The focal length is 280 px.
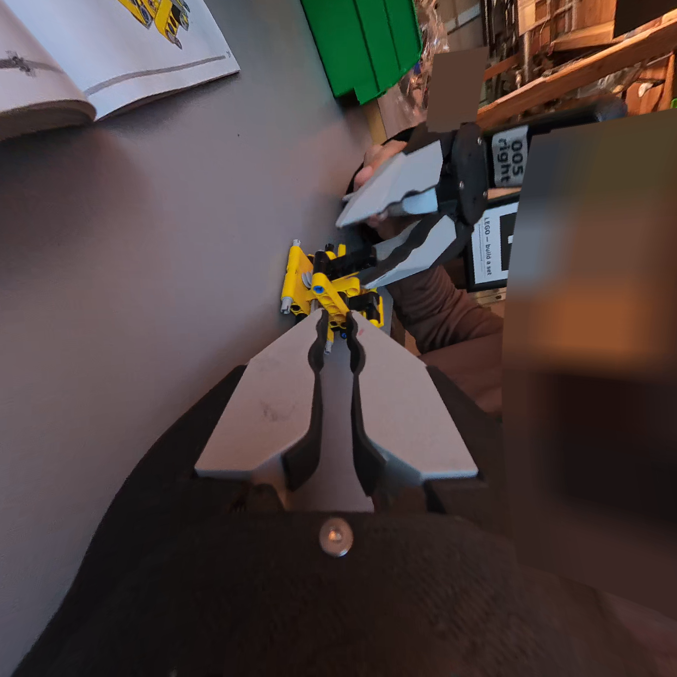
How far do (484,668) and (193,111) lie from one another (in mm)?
189

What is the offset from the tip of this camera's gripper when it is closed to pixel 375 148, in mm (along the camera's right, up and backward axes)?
(33, 153, -100)

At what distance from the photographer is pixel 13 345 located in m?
0.064

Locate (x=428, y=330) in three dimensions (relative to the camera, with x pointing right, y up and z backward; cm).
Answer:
(14.9, 1.4, -47.1)

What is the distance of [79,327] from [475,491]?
0.344 feet

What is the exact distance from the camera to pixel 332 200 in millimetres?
264

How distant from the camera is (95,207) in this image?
84 millimetres

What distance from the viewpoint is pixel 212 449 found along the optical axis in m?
0.069

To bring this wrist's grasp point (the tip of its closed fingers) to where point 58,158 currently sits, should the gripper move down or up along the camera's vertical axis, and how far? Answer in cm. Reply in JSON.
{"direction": "up", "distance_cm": 3.4}

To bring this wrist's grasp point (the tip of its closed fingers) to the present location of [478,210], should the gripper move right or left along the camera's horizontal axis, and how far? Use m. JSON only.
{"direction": "right", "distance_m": 0.119}

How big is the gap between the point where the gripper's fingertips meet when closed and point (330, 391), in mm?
66

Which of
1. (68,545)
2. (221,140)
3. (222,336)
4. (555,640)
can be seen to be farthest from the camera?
(221,140)

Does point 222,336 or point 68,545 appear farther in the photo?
point 222,336

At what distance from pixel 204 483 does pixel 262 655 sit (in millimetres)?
32

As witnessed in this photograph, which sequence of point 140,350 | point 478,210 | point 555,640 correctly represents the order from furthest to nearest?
point 478,210, point 140,350, point 555,640

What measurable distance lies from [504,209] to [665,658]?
0.786 metres

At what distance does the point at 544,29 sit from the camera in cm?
462.5

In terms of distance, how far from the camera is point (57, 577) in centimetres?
6.3

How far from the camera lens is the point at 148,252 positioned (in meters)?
0.096

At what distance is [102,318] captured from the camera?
80 millimetres

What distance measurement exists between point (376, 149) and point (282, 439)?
0.267m

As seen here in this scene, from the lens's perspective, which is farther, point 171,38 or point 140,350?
point 171,38

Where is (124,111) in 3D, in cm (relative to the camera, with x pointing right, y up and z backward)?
(-7.4, 7.8, -9.8)

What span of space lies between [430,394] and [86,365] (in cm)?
9.5

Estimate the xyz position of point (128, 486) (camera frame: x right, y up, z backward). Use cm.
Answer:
(-4.5, -3.2, -6.1)

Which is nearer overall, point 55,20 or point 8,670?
point 8,670

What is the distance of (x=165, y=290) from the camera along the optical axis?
9.9 centimetres
